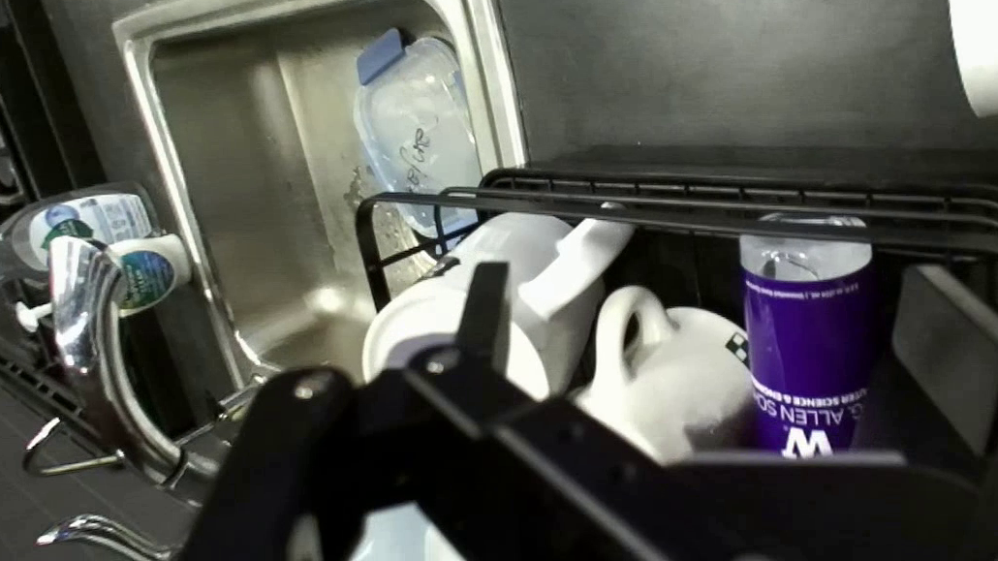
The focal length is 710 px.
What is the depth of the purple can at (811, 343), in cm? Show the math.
Real size ≈ 4.8 cm
Edge pixels: (749, 347), (877, 339)
Apparent size = √((877 - 749)² + (347 - 339)²) = 128 px
Depth = focal length · real size / apparent size = 710 · 4.8 / 128 = 26.6 cm
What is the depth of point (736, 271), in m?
0.355
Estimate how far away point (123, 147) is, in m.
0.812
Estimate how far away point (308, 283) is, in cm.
87.3
